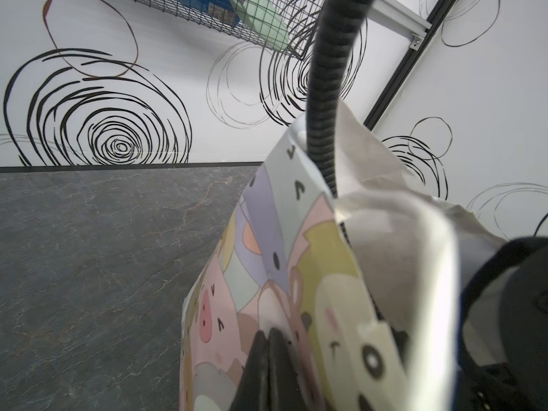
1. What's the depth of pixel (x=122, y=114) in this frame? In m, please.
0.463 m
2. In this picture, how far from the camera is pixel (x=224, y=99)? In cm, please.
54.6 cm
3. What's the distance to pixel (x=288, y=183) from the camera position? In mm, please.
87 mm
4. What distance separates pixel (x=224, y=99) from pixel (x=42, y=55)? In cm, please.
31.1 cm
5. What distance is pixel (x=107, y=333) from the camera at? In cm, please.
28.9 cm
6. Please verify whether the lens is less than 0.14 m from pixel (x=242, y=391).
yes
